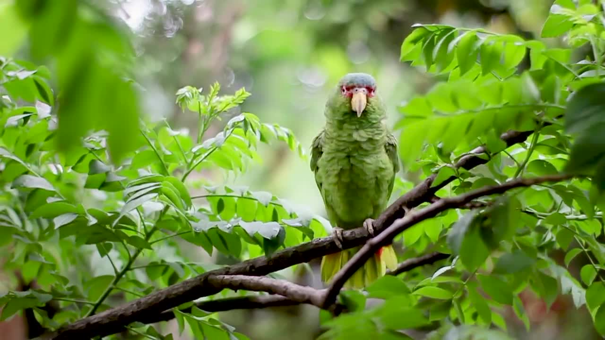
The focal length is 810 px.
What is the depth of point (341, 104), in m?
1.21
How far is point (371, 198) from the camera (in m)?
1.17
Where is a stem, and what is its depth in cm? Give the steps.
Pixel: (123, 269)
Edge pixels: (87, 316), (167, 206)
Apparent span = sqrt((167 - 87)**2 + (316 - 206)**2) = 136 px
Real span ~ 15.8 cm
Depth = focal length * real span / apparent span = 810 * 15.8 / 136 = 94.1 cm
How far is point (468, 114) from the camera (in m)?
0.69
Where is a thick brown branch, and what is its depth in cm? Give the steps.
Pixel: (280, 298)
Edge pixels: (139, 320), (449, 255)
Apparent span = sqrt((449 - 139)**2 + (320 - 255)**2) = 317 px
Real span ~ 37.9 cm
Depth = focal length * real span / apparent span = 810 * 37.9 / 317 = 96.8 cm
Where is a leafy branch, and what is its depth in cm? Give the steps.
Pixel: (271, 261)
Edge pixels: (53, 337), (532, 131)
Apparent span = sqrt((532 - 53)**2 + (337 - 131)**2) = 521 px
Real span ~ 56.8 cm
Depth = focal length * real span / apparent span = 810 * 56.8 / 521 = 88.3 cm
